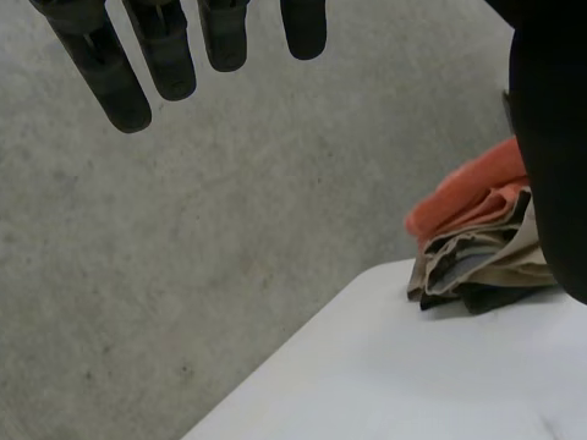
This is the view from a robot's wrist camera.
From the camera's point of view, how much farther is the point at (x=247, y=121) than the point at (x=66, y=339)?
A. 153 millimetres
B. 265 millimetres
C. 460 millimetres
B
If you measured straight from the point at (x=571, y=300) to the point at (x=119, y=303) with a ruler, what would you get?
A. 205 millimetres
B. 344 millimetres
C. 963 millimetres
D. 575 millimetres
D
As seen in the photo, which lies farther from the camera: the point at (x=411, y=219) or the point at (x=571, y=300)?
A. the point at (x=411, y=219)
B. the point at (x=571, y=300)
A
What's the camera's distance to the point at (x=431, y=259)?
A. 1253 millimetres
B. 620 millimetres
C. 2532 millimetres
B
